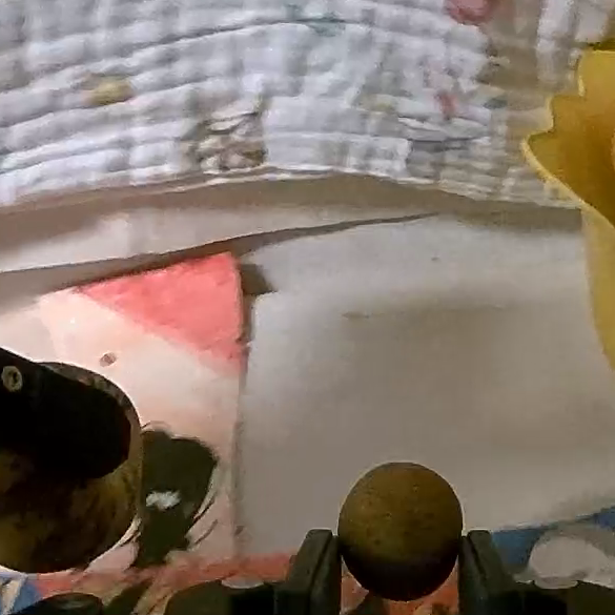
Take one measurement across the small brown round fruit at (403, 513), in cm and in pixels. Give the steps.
Actual span ~ 2.6 cm
Edge pixels: (382, 597), (416, 464)
Span in pixels = sqrt((416 - 382)**2 + (597 - 464)**2) = 137 px
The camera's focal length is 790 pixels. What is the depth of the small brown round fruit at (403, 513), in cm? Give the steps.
Distance = focal length * actual span / span in pixels = 790 * 2.6 / 137 = 15.0 cm
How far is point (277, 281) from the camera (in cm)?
35.0
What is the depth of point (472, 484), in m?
0.263
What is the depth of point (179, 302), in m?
0.338
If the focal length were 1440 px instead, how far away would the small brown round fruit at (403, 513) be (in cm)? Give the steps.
Distance = focal length * actual span / span in pixels = 1440 * 2.6 / 137 = 27.3 cm
